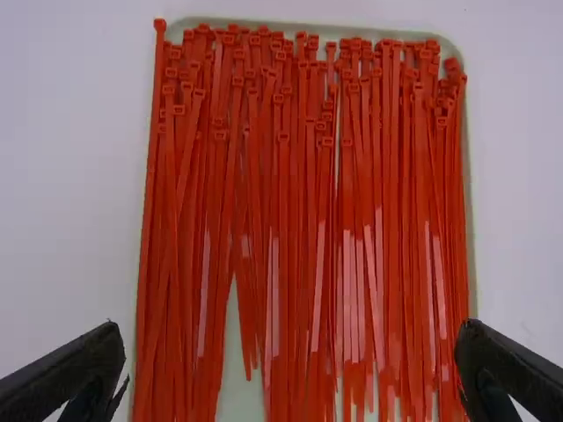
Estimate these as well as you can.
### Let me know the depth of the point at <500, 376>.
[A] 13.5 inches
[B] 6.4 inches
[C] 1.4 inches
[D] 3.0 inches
D

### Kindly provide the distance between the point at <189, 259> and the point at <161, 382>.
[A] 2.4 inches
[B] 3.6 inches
B

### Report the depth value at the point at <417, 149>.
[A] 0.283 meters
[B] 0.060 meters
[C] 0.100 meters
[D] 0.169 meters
A

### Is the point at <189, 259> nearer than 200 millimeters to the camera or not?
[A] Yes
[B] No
B

